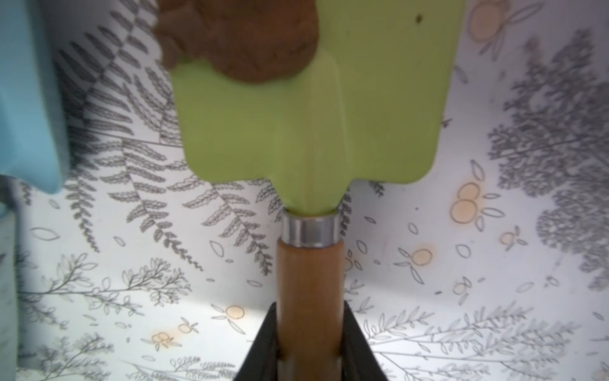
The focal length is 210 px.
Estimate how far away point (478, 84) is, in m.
0.071
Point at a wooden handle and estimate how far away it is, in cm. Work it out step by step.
Location: (305, 300)
Opposite edges: (277, 310), (343, 310)
Size in the image = 343 - 277 = 66 px
Physical size ≈ 2.3 cm
Distance from the camera = focal length × physical size / size in the image = 210 × 2.3 / 66 = 7.3 cm
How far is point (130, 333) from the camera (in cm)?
10.7
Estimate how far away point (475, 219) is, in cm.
8.7
